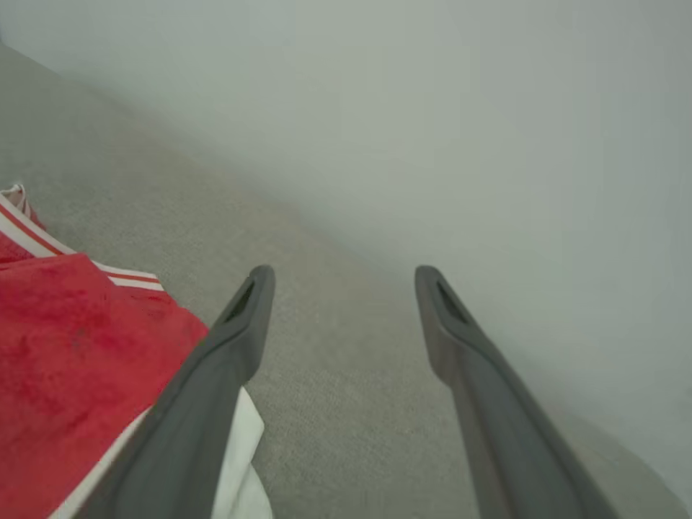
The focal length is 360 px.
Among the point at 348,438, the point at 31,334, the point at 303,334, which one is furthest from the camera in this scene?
the point at 303,334

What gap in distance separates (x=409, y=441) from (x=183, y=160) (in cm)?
37.2

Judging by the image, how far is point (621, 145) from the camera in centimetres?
34.5

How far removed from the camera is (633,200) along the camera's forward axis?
0.365m

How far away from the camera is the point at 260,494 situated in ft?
0.674

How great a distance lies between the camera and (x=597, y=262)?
1.358ft

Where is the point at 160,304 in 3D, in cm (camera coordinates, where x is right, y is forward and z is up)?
(-13.9, 25.8, -3.3)

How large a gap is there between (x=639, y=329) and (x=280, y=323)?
45.0cm

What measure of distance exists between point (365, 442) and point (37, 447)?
0.194 m

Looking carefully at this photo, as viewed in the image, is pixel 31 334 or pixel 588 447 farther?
pixel 588 447

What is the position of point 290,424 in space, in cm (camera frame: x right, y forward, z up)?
(-3.8, 23.9, -11.3)

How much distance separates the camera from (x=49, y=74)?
0.420 metres

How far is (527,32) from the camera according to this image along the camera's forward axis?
32.9 cm

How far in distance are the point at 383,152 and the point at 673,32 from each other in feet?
0.961

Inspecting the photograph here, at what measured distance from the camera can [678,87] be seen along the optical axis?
303 mm

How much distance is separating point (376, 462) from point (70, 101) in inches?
19.79

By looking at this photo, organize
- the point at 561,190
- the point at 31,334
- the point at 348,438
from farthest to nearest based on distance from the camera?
the point at 561,190, the point at 348,438, the point at 31,334

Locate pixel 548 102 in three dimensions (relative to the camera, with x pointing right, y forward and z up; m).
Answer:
(0.206, 0.352, 0.160)

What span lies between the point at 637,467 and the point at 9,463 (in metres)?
0.534

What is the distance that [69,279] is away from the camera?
7.69 inches

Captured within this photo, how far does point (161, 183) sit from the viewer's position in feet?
1.162

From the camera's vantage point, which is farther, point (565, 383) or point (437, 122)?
point (565, 383)
